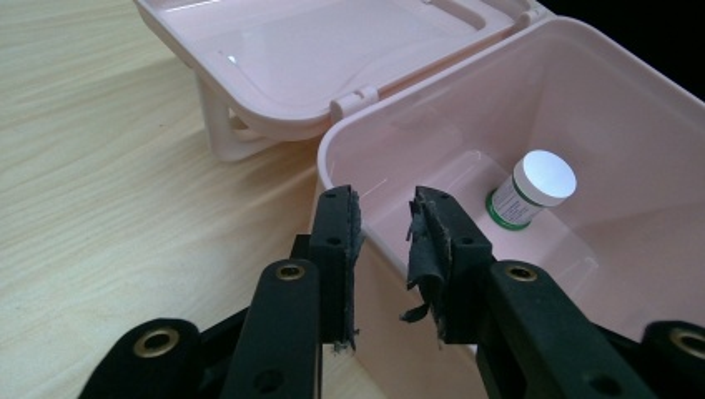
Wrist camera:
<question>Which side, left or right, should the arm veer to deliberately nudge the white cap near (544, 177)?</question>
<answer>right</answer>
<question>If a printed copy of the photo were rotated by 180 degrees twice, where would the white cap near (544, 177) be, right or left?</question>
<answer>right</answer>
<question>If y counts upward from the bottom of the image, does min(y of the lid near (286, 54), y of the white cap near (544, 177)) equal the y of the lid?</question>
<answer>no</answer>
